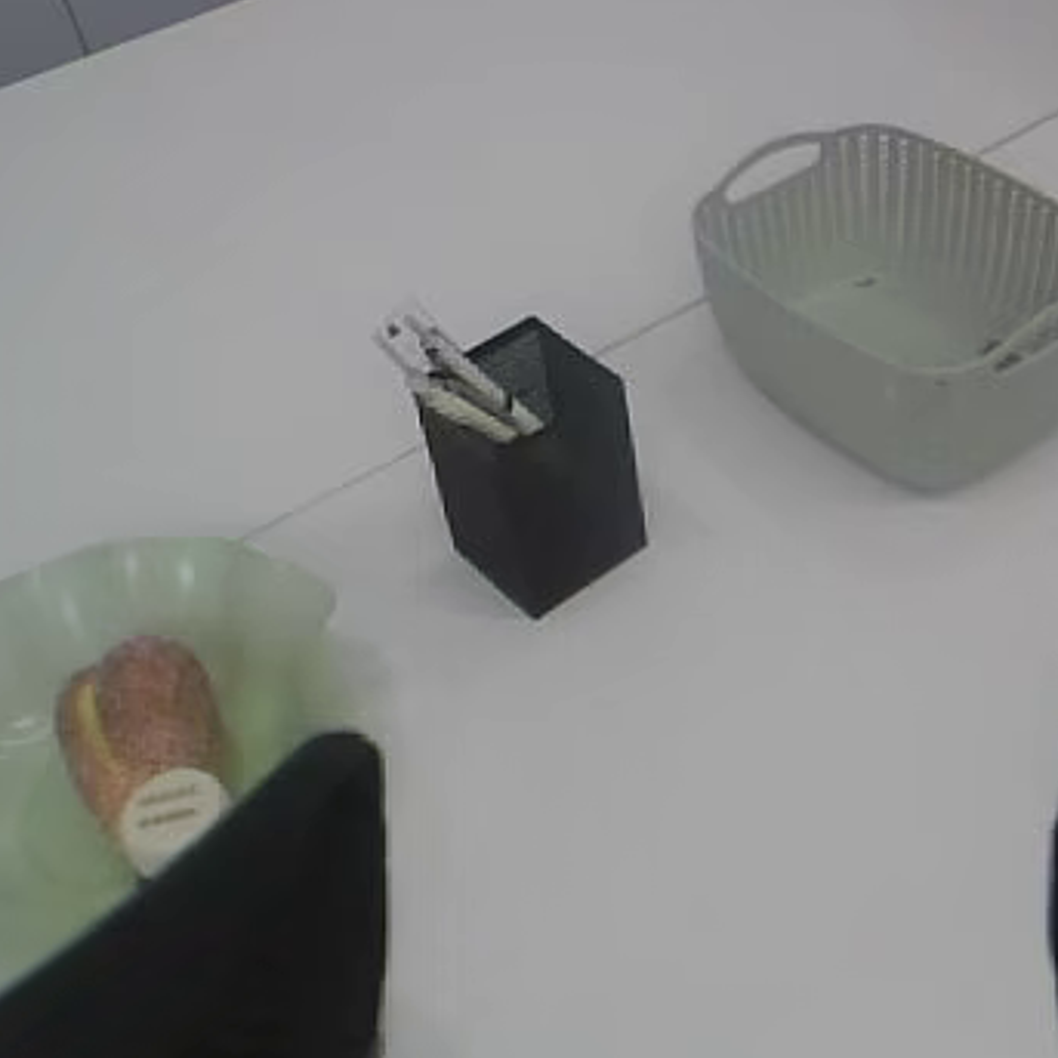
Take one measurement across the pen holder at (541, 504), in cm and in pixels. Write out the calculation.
Physical size ~ 12.9 cm
Opposite edges: (503, 334), (571, 594)
Size in pixels = sqrt((571 - 503)**2 + (594 - 334)**2) = 269 px
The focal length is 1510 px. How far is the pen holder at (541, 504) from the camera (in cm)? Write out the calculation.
Distance = focal length * physical size / size in pixels = 1510 * 12.9 / 269 = 72.4 cm
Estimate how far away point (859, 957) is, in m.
0.586
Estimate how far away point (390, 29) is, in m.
1.188
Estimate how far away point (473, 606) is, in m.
0.740
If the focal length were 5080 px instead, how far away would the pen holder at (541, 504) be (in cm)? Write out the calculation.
Distance = focal length * physical size / size in pixels = 5080 * 12.9 / 269 = 243.6 cm
